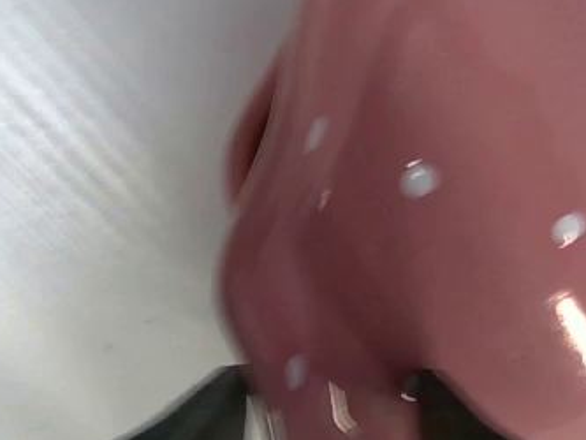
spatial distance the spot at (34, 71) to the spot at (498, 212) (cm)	10
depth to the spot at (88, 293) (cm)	16
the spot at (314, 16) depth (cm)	13
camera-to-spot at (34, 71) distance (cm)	14
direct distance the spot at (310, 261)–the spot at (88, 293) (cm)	6
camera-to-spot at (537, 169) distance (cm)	13
